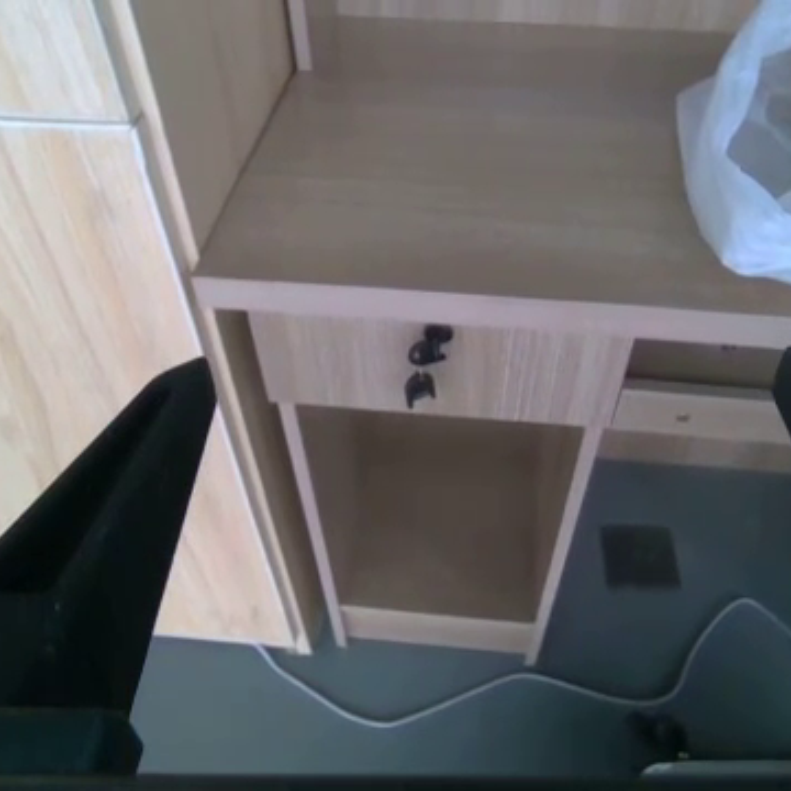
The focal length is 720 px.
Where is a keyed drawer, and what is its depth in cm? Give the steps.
Pixel: (499, 374)
Edge pixels: (257, 355), (620, 383)
Apparent span = √((620 - 257)² + (383 - 355)²) = 364 px
Actual span ≈ 28.5 cm
Distance from the camera = focal length · actual span / apparent span = 720 · 28.5 / 364 = 56.4 cm
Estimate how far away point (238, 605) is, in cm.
89.0
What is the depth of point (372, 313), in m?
0.51
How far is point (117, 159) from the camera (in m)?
0.43
